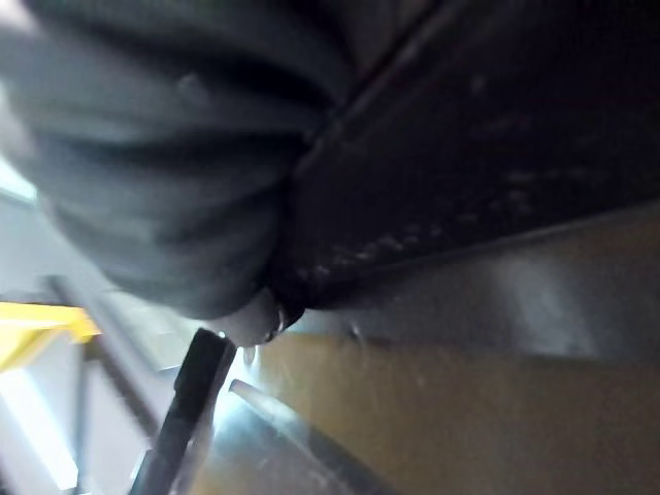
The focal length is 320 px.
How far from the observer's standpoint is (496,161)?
6.8 centimetres

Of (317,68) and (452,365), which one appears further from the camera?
(452,365)

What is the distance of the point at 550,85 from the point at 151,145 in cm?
7.3

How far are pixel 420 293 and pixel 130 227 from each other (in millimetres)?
87

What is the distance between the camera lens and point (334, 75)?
64 mm

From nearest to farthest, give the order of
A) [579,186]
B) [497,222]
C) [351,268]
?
[579,186] → [497,222] → [351,268]

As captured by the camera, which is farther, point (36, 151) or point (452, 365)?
point (452, 365)

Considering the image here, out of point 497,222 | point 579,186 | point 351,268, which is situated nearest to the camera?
point 579,186

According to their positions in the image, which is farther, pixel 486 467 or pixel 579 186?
pixel 486 467

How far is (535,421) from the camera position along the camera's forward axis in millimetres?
69

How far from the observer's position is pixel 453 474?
3.09 inches

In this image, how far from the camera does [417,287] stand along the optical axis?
0.10 metres

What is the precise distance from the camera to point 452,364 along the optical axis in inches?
3.46

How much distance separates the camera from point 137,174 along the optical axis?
7.1 cm

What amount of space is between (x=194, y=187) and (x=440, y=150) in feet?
0.20

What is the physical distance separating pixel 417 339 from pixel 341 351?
35 mm

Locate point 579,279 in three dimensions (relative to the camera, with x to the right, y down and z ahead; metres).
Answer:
(0.048, 0.003, 0.059)

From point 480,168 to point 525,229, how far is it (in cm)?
1.6

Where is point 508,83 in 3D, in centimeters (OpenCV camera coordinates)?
(3.7, -3.4, 6.1)

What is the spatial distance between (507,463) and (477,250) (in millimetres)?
48

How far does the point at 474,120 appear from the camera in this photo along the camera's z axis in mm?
71

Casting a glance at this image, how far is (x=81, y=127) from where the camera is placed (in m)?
0.06

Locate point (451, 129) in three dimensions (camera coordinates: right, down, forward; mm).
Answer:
(32, -32, 77)
